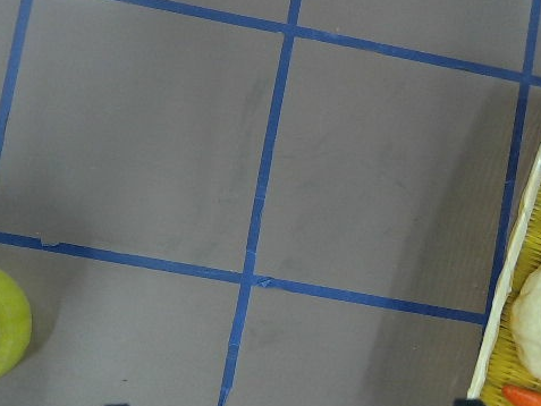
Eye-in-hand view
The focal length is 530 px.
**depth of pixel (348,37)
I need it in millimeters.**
510 mm

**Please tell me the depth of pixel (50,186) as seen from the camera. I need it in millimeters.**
472 mm

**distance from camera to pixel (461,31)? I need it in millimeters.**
524 mm

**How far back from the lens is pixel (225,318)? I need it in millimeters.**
482 mm

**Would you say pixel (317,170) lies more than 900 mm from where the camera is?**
Nope

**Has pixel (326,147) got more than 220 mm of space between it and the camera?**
Yep

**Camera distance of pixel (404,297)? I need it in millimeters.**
503 mm

